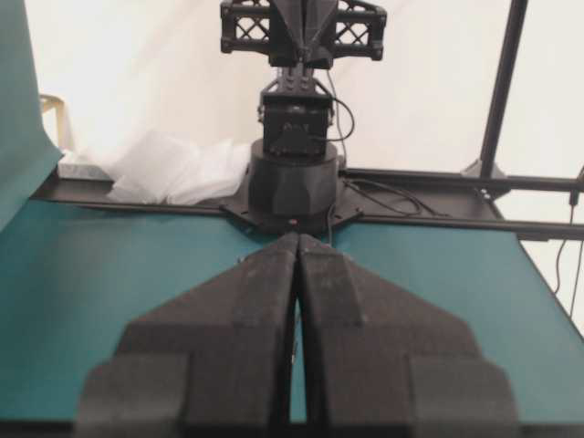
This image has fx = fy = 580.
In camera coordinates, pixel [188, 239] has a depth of 568 mm.
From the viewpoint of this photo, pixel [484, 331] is 463 mm away.
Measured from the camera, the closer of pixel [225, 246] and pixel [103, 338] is pixel [103, 338].
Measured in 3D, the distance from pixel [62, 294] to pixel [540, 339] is 392 mm.
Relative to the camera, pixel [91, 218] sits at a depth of 595 mm.
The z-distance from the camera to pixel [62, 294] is 488 mm.
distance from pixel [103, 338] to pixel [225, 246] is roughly 155 mm
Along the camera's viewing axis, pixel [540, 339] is 458 mm out.
